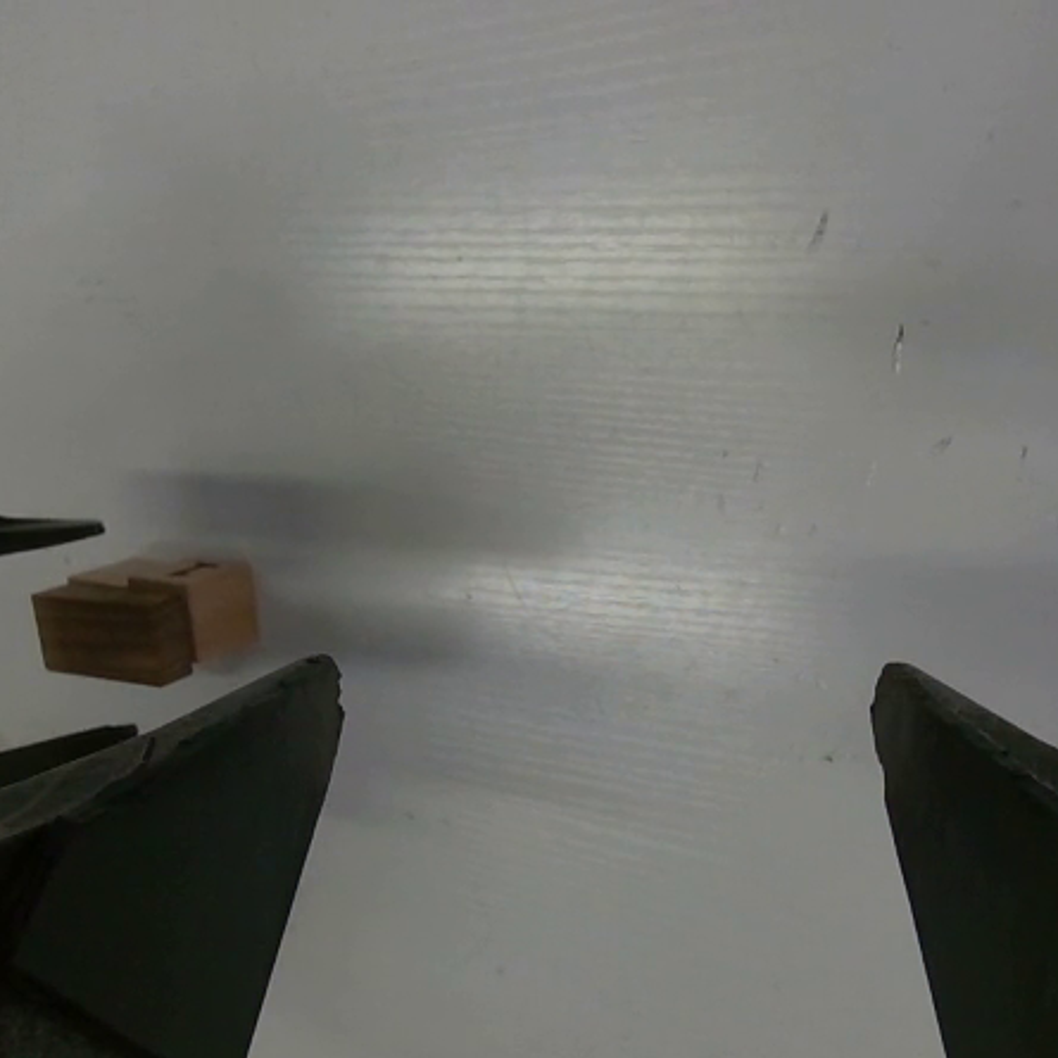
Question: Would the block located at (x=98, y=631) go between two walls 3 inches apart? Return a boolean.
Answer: true

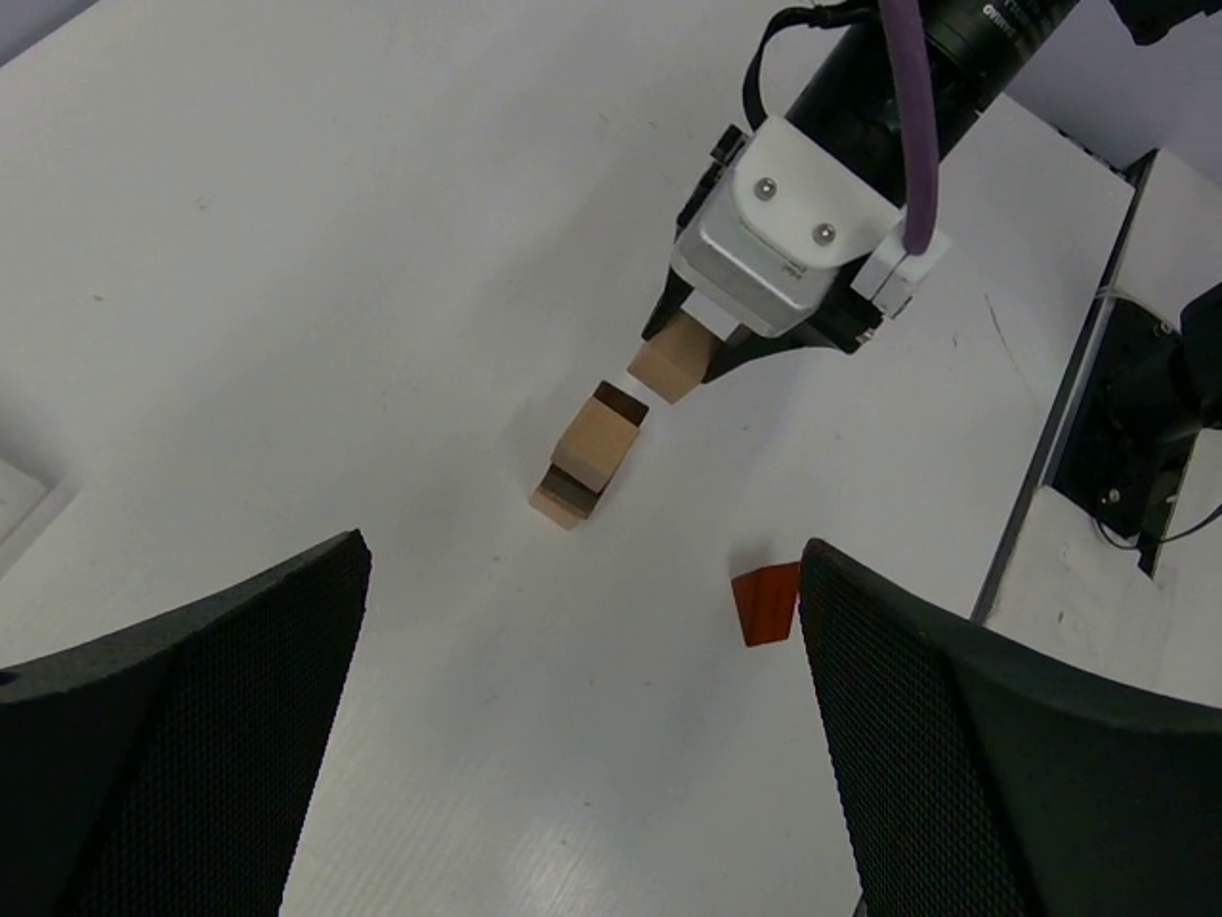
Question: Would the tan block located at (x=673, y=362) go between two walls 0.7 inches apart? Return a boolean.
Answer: false

